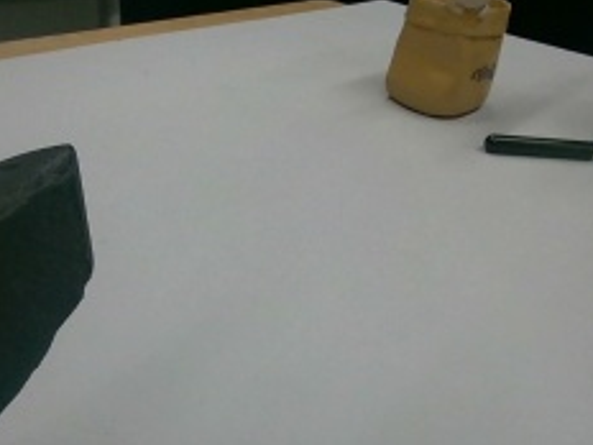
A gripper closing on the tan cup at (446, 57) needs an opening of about 0.071 meters.
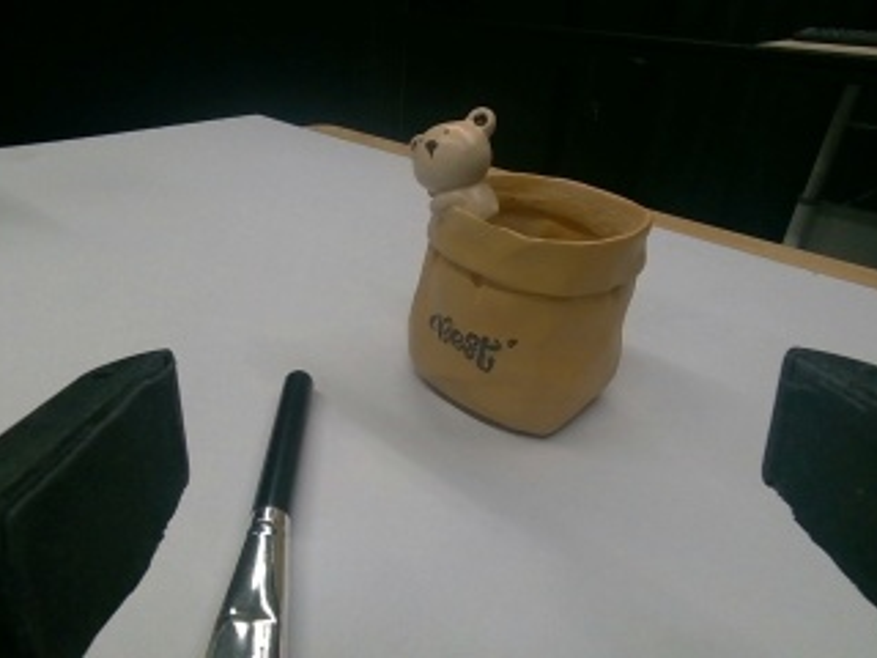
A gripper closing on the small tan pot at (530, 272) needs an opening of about 0.074 meters.
